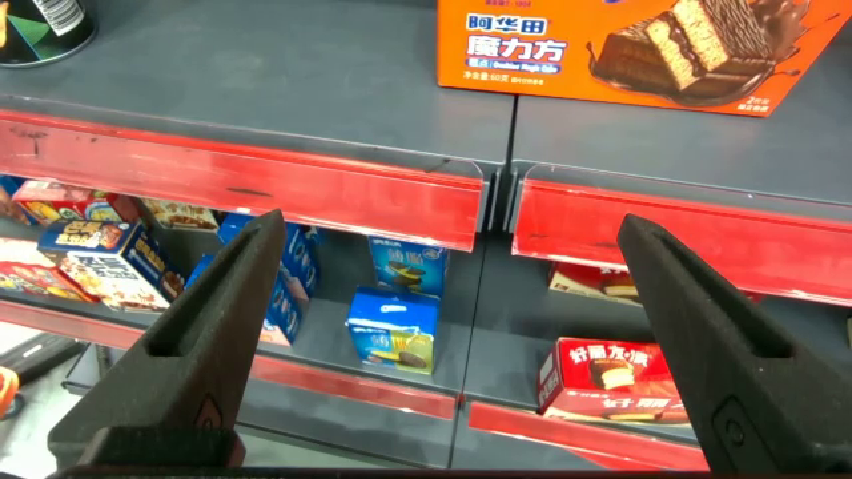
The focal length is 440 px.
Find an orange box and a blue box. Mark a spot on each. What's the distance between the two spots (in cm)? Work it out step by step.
Orange box: at (702, 55), depth ≈ 20.5 cm
Blue box: at (392, 321), depth ≈ 47.8 cm
Offset in the image plane ≈ 24.5 cm
Depth offset = 47.8 − 20.5 = 27.3 cm
Distance = √(offset in the image plane² + depth offset²) = √(24.5² + 27.3²) = 36.7 cm
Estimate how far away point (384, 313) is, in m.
0.48
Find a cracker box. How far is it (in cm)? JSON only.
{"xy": [605, 378], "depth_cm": 45.2}
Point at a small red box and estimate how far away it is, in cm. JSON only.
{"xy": [55, 201], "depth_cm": 58.0}
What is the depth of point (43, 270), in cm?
56.2
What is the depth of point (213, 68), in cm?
26.7
